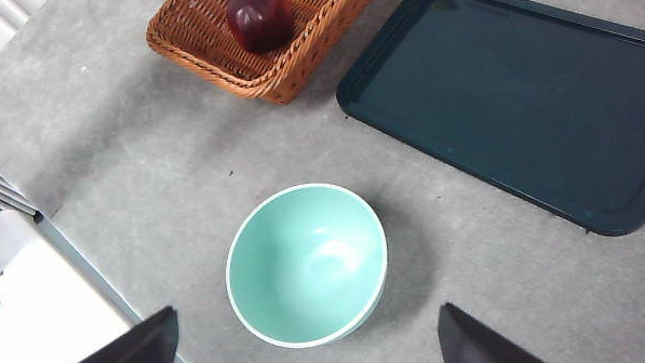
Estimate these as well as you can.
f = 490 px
Query: Wrist camera view: which way, up or down, to aim the gripper at the plum? Return JSON.
Result: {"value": "up"}
Query: on the wrist cam picture how far up or down is the basket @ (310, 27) from where the fingers aim
Answer in mm. No need to be exact. Return JSON. Positive means down.
Result: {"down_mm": -62}
Query: Is 100 mm more than the distance from the fingertips to the teal bowl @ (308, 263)? Return JSON.
Result: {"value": false}
Query: what's the side-to-side gap from the fingers to the plum
Answer in mm. No need to be exact. Return JSON. Count right as positive.
Result: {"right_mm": -47}
Query: If the end effector travels 720 mm straight along where it's pointed, does it stop short of the plum? Return JSON.
Result: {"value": false}
Query: How far does the TCP still need to travel forward to reach the level of the basket (mm)? No need to be exact. Return JSON.
Result: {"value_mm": 344}
